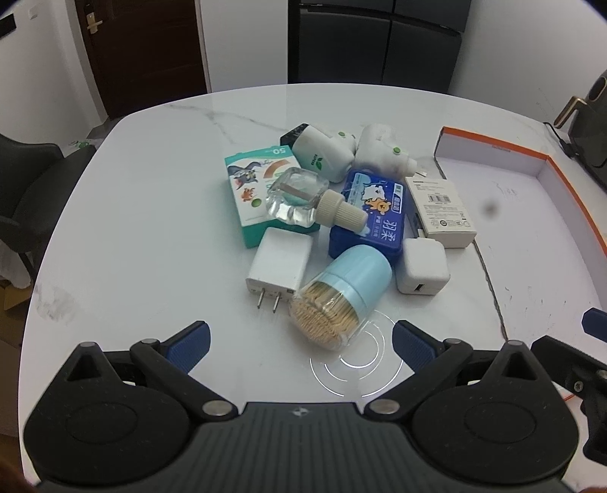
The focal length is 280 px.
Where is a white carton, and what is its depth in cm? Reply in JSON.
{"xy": [440, 211], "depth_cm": 25.1}
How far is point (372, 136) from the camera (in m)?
0.275
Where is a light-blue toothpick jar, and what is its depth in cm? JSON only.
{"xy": [342, 300], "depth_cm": 17.9}
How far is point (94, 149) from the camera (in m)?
0.820
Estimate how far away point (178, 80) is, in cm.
163.7
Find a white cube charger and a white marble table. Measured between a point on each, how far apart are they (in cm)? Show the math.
White cube charger: at (423, 271), depth: about 21.1 cm
White marble table: at (152, 212), depth: about 27.3 cm
Difference across the image: about 26.6 cm
Depth difference = 27.3 - 21.1 = 6.2 cm
Distance = sqrt(difference across the image^2 + depth difference^2) = sqrt(26.6^2 + 6.2^2) = 27.3 cm
